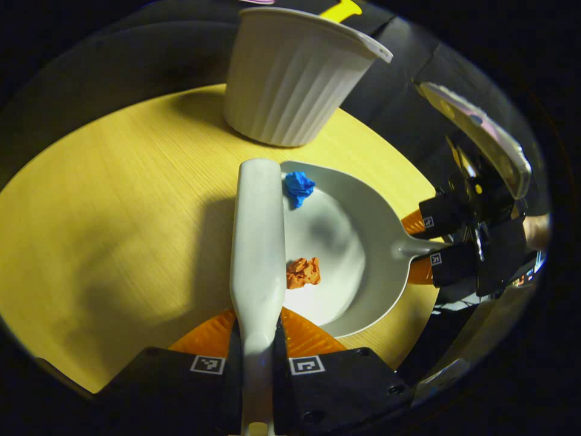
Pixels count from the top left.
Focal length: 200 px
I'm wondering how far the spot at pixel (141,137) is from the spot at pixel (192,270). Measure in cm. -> About 23.7 cm.
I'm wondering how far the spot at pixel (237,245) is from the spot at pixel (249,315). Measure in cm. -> About 5.0 cm.
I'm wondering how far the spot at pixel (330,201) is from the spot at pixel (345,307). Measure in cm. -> About 14.6 cm.
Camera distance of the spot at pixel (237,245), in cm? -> About 11.6 cm.
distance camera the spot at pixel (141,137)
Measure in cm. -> About 20.1 cm.
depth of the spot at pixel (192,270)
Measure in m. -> About 0.158 m.
